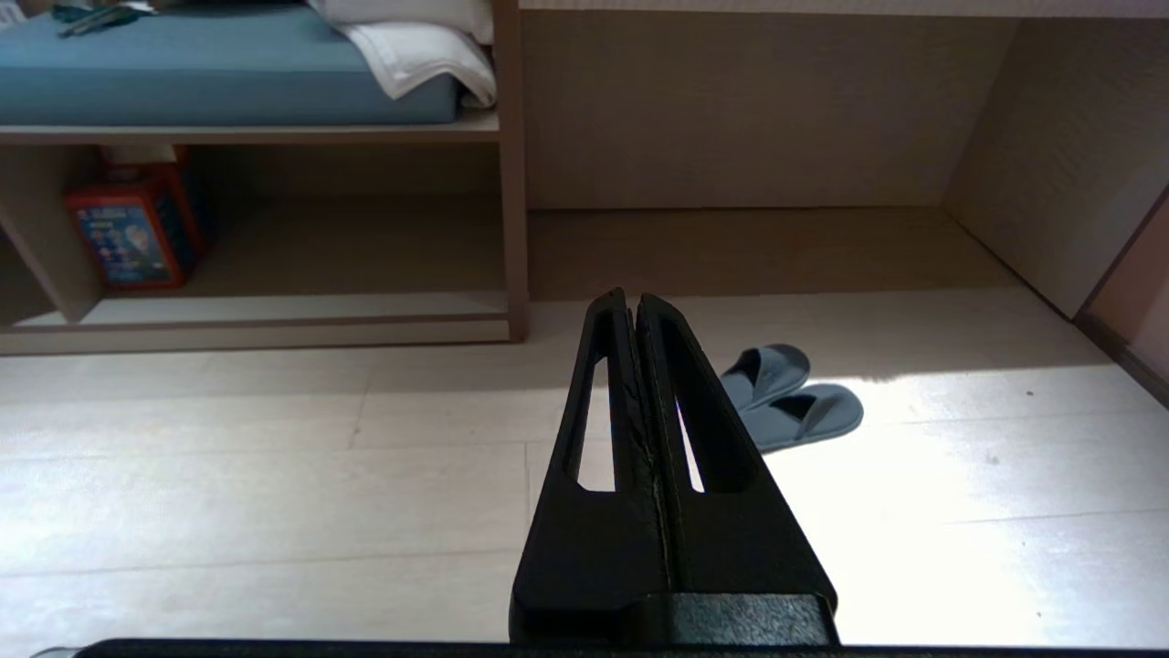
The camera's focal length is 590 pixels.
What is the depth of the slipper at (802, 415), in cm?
100.2
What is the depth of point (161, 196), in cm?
109.0
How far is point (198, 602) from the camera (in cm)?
76.0
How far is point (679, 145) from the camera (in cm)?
147.9
